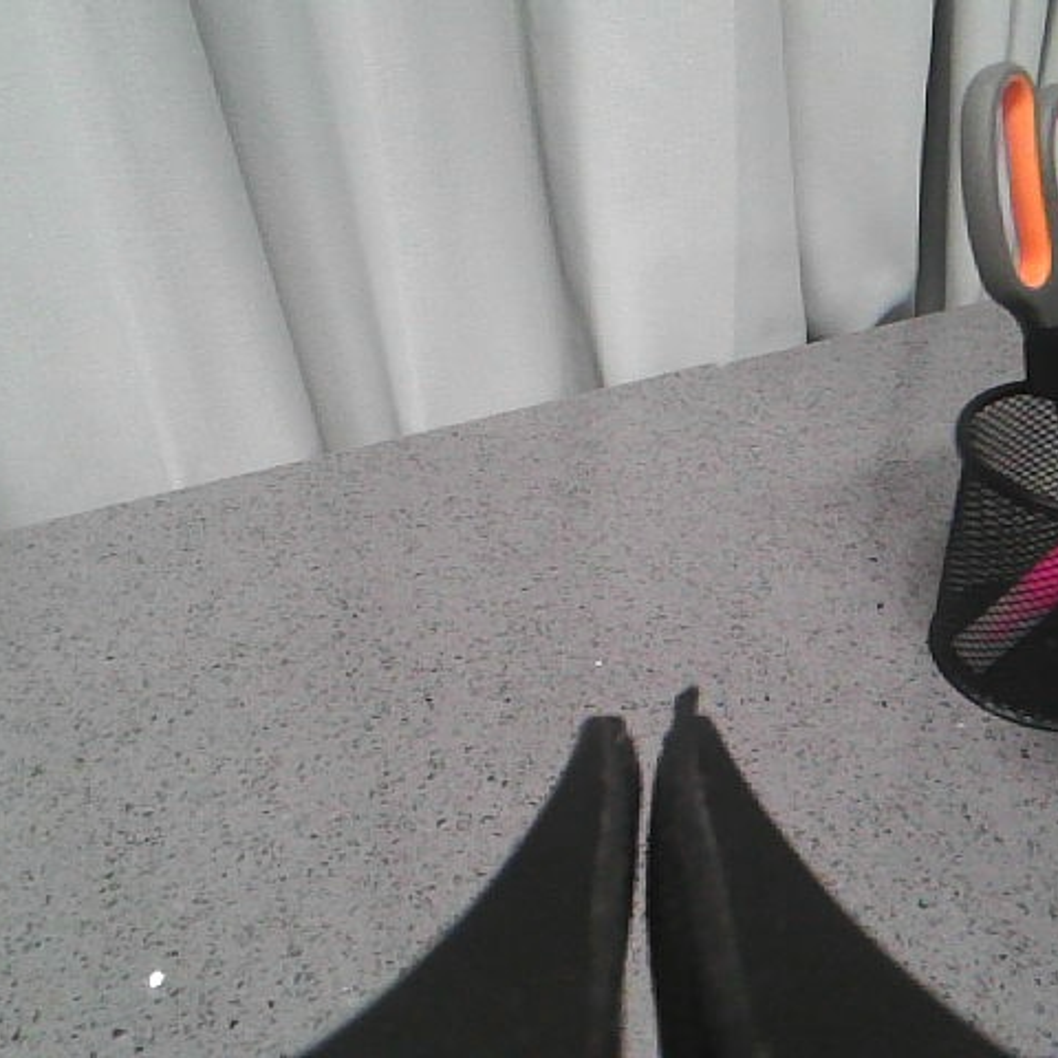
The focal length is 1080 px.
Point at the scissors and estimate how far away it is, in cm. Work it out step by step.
Position in the image: (1039, 281)
Endpoints: (1031, 78), (1031, 329)
Apparent size = 329 - 78 = 251 px
True size ≈ 7.2 cm
Depth = focal length · true size / apparent size = 1080 · 7.2 / 251 = 31.0 cm
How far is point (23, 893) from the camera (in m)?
0.34
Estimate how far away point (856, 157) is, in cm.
62.8
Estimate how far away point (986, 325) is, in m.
0.65
